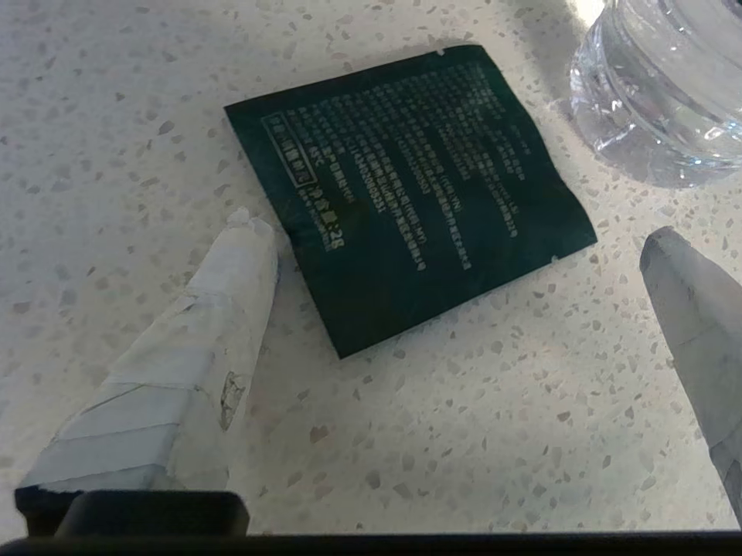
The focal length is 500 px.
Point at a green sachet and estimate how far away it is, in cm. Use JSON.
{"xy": [423, 201], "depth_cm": 13.6}
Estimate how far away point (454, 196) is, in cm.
13.9
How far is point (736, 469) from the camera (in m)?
0.08
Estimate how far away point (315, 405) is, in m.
0.12
